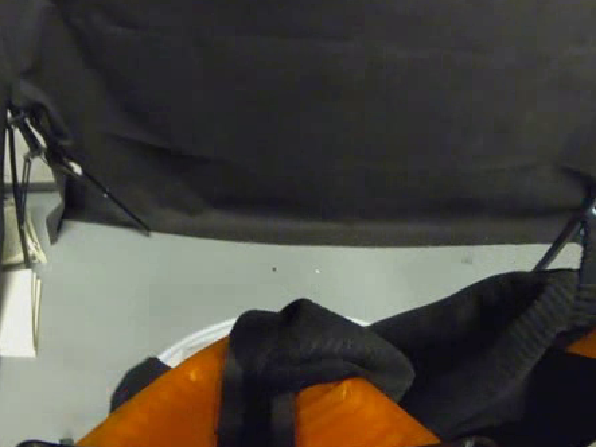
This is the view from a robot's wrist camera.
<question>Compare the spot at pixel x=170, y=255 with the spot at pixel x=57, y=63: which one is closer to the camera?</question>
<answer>spot at pixel x=57, y=63</answer>
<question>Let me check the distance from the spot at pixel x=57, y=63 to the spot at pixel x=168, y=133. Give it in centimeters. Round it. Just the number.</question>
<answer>31</answer>
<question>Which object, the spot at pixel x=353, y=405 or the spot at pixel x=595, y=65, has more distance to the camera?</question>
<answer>spot at pixel x=595, y=65</answer>
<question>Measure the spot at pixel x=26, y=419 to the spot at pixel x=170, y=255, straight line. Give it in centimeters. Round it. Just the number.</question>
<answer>62</answer>
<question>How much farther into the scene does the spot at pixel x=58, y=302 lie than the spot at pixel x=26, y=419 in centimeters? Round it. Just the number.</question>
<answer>21</answer>
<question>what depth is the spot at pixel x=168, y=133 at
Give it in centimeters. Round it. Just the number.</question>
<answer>90</answer>
